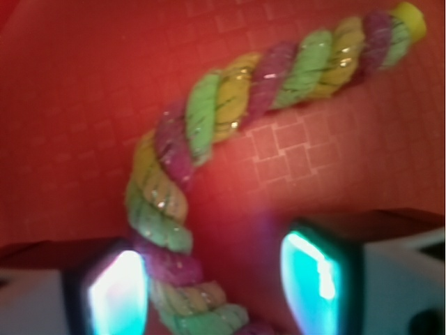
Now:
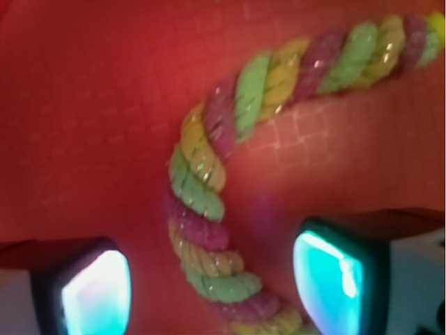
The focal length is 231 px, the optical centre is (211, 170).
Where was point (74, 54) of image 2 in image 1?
[87, 53]
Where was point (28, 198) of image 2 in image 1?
[24, 211]
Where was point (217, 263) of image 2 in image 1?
moved
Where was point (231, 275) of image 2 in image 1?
moved
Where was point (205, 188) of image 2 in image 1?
moved
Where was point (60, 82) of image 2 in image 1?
[69, 81]
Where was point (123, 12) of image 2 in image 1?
[141, 11]
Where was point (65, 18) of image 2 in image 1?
[79, 17]
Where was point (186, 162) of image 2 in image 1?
moved
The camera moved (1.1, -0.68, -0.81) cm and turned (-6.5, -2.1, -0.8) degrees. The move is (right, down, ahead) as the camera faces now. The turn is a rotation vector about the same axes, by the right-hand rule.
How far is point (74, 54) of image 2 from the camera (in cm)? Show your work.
Match in image 1: (87, 53)
Lens distortion: too large to triangulate
Estimated depth ≈ 8.2 cm
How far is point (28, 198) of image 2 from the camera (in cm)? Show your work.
Match in image 1: (24, 211)
Lens distortion: too large to triangulate
Estimated depth ≈ 9.0 cm
